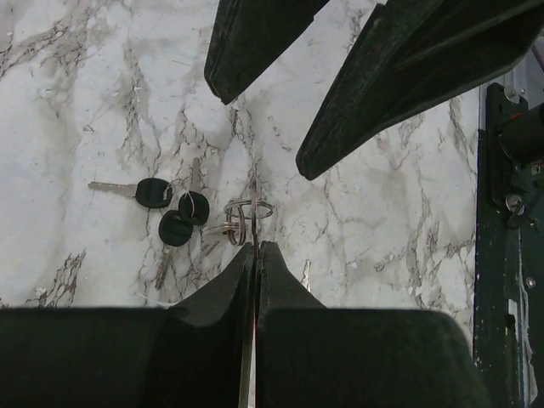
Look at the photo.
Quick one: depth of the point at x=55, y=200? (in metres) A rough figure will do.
Around 0.25 metres.
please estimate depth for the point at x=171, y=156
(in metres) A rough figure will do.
Roughly 0.29 metres from the viewpoint.
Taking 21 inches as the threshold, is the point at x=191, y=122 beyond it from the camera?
Nope.
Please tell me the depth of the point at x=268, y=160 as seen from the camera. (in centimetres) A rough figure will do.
I'd say 32 centimetres.
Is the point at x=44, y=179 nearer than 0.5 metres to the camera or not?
Yep.
